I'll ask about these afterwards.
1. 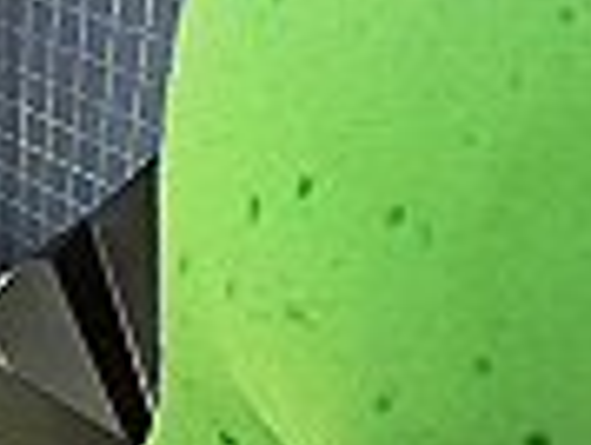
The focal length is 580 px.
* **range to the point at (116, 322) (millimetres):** 481
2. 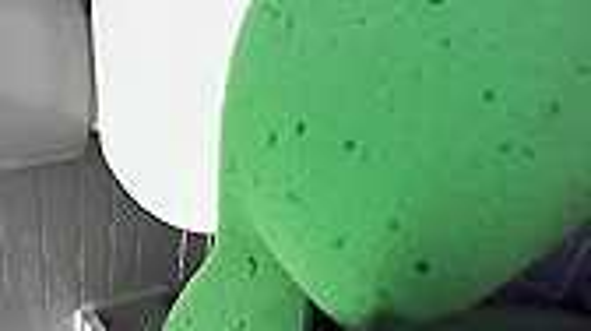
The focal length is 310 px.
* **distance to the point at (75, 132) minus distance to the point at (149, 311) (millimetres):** -448
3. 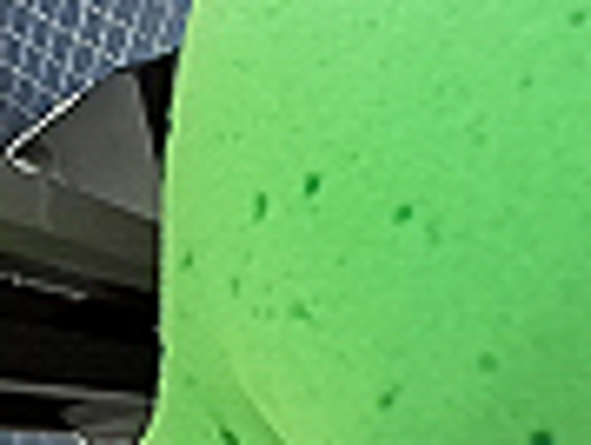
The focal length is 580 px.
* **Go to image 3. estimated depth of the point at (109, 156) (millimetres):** 543
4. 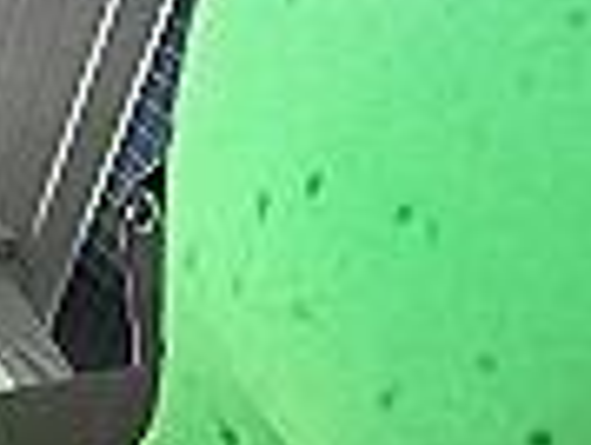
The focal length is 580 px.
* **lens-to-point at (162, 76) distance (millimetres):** 1111
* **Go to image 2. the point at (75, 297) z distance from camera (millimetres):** 845
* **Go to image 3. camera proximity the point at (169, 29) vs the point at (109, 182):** point at (109, 182)
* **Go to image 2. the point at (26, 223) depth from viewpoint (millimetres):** 696
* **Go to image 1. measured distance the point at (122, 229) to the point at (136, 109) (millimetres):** 326
